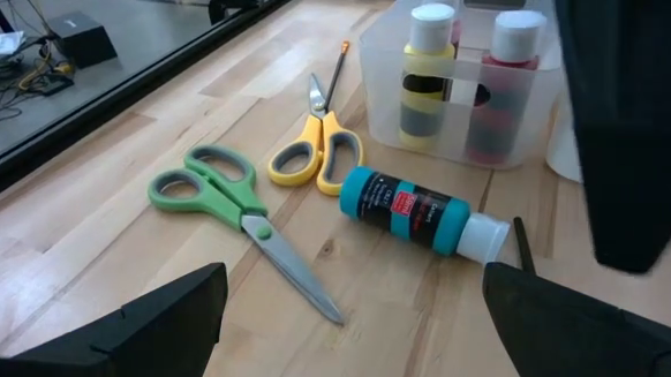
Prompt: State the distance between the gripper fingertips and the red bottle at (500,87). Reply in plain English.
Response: It measures 18.7 centimetres.

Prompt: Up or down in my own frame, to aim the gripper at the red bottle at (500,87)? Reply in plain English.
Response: For pointing at the red bottle at (500,87), the required vertical shift in gripper coordinates is up.

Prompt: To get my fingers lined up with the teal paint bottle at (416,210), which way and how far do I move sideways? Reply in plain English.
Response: 4.4 centimetres right, more or less.

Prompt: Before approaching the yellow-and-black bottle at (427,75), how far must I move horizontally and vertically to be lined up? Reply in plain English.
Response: You'd go 5.9 centimetres right and 5.6 centimetres up.

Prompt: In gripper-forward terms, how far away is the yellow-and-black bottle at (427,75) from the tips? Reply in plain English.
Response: The yellow-and-black bottle at (427,75) is 17.3 centimetres ahead.

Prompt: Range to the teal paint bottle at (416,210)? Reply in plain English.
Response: The teal paint bottle at (416,210) sits about 22.0 centimetres away.

